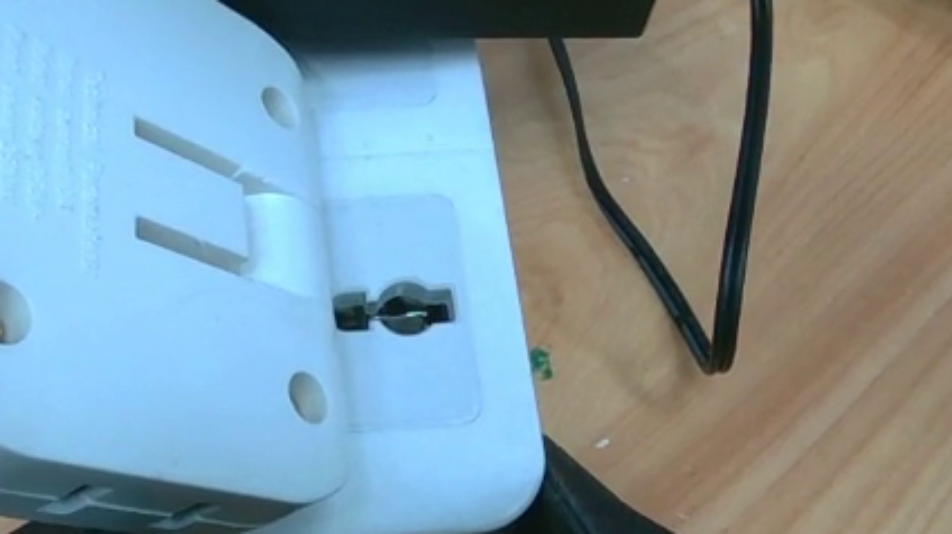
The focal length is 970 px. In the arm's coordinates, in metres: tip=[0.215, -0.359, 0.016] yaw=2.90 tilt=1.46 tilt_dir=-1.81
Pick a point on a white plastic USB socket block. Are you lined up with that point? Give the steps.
White plastic USB socket block: at (167, 330)
Spot straight below the gripper: (360, 448)
Gap right in the picture ~ -0.019 m
Gap up in the picture ~ -0.018 m, after correcting for the viewing angle (in raw pixels, the point is above the landing spot)
Picture right, in the arm's axes = (cos(yaw), sin(yaw)) = (cos(2.90), sin(2.90)) = (-0.971, 0.239)
Picture up, in the arm's axes = (-sin(yaw), cos(yaw)) = (-0.239, -0.971)
Move = gap right * picture right + gap up * picture up = -0.019 * (-0.971, 0.239) + (-0.018) * (-0.239, -0.971) = (0.023, 0.013) m
Target = tip + move = (0.215, -0.359) + (0.023, 0.013) = (0.238, -0.346) m
Length of the move = sqrt(0.023**2 + 0.013**2) = 0.026 m
Lined up (within 0.02 m)? 0.026 >= 0.02, so no
